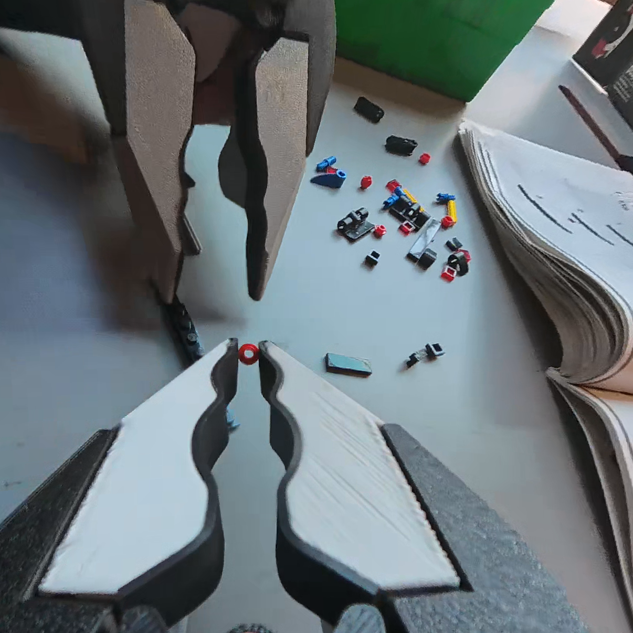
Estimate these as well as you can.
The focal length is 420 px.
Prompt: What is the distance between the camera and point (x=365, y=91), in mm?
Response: Its depth is about 401 mm.

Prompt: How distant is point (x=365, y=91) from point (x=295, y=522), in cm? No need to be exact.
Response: They're about 40 cm apart.

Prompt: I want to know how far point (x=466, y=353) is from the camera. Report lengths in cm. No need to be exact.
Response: About 26 cm.

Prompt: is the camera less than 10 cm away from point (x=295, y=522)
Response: yes

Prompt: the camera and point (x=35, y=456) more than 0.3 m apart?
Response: no

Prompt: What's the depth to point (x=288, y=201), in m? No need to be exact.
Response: 0.20 m or so.

